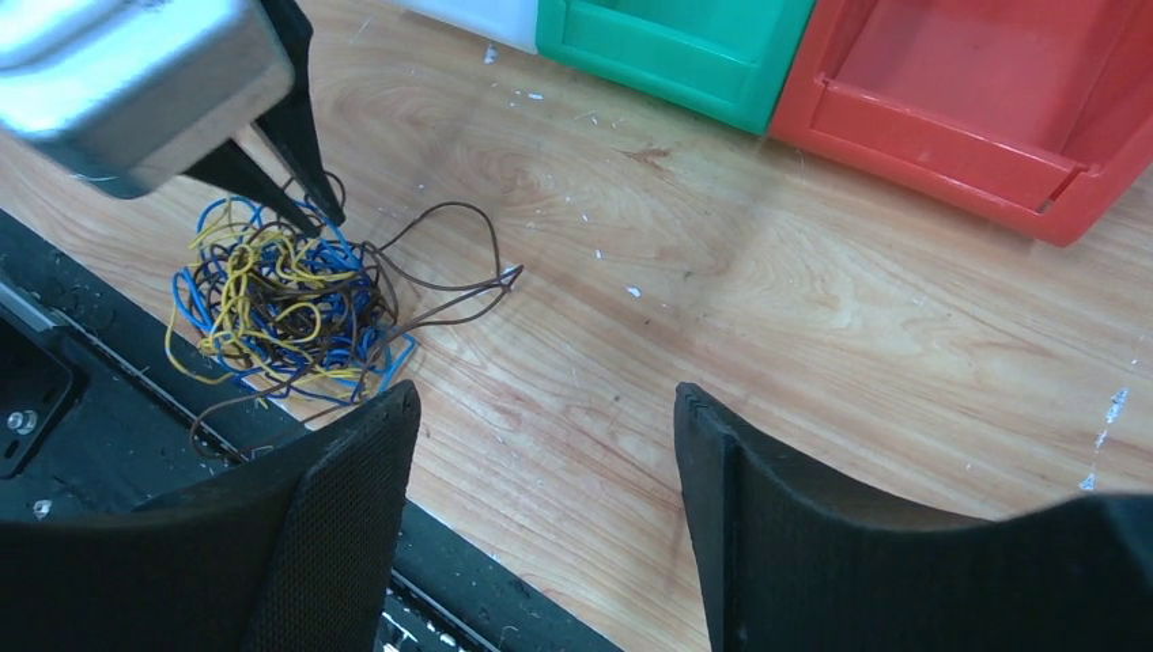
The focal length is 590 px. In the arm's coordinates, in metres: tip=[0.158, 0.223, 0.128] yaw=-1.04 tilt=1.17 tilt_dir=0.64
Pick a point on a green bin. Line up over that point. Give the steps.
Green bin: pixel (702, 53)
Spot straight below the gripper: (621, 441)
Error right in the picture ≈ 0.045 m
Error up in the picture ≈ 0.158 m
Picture right, in the arm's axes = (cos(yaw), sin(yaw)) = (cos(-1.04), sin(-1.04)) = (0.506, -0.862)
Picture up, in the arm's axes = (-sin(yaw), cos(yaw)) = (0.862, 0.506)
Move = error right × picture right + error up × picture up = 0.045 × (0.506, -0.862) + 0.158 × (0.862, 0.506) = (0.159, 0.041) m
Goal = tip + move = (0.158, 0.223) + (0.159, 0.041) = (0.317, 0.264) m
Distance to move = √(0.159² + 0.041²) = 0.164 m
Lined up before moving (within 0.02 m)? 0.164 ≥ 0.02, so no
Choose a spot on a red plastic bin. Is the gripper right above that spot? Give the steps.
Red plastic bin: pixel (978, 98)
Spot straight below the gripper: (621, 441)
Error right in the picture ≈ 0.164 m
Error up in the picture ≈ 0.147 m
Picture right, in the arm's axes = (cos(yaw), sin(yaw)) = (cos(-1.04), sin(-1.04)) = (0.506, -0.862)
Picture up, in the arm's axes = (-sin(yaw), cos(yaw)) = (0.862, 0.506)
Move = error right × picture right + error up × picture up = 0.164 × (0.506, -0.862) + 0.147 × (0.862, 0.506) = (0.210, -0.067) m
Goal = tip + move = (0.158, 0.223) + (0.210, -0.067) = (0.368, 0.156) m
Distance to move = √(0.210² + (-0.067)²) = 0.220 m
Lined up (within 0.02 m)? 0.220 ≥ 0.02, so no
